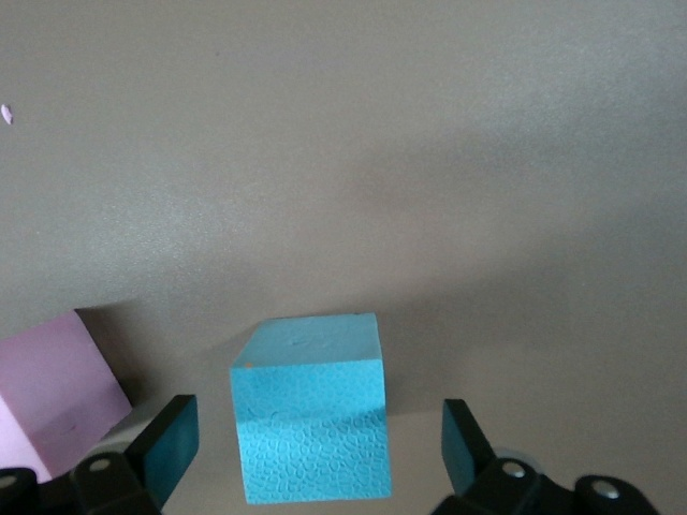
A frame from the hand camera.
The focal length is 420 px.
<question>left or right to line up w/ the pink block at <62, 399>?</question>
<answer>left</answer>
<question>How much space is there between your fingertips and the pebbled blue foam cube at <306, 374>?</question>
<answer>around 21 mm</answer>
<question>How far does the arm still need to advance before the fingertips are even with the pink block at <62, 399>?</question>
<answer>around 27 mm</answer>
